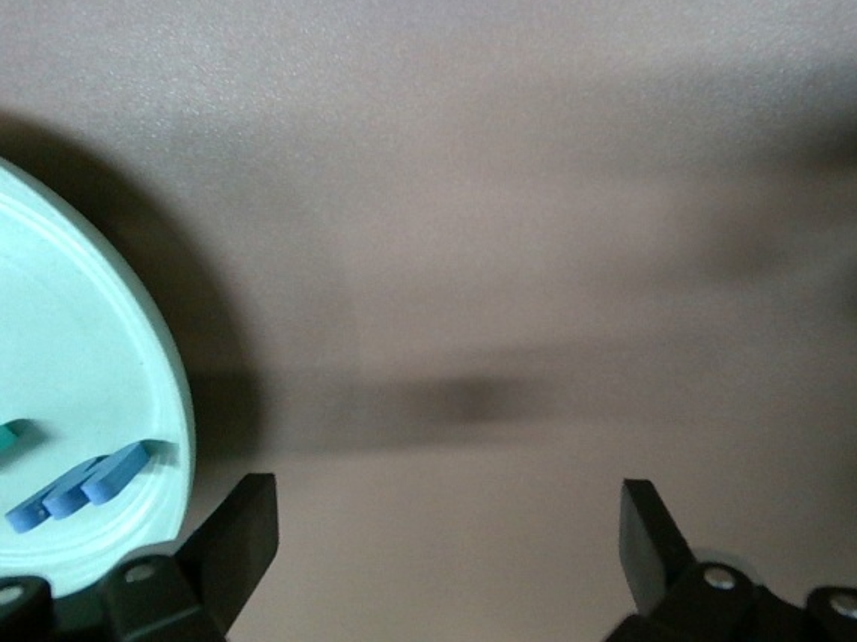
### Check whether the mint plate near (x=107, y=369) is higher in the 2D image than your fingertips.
Yes

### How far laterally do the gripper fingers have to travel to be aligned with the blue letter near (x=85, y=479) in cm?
Left: 12.6cm

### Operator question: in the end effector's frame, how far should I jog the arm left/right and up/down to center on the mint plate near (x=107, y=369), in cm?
Left: 12.7cm, then up: 2.8cm

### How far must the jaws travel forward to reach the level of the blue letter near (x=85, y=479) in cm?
Approx. 3.2cm

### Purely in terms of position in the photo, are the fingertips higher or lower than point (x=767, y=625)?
Higher

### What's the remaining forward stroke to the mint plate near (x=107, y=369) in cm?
Approx. 4.8cm

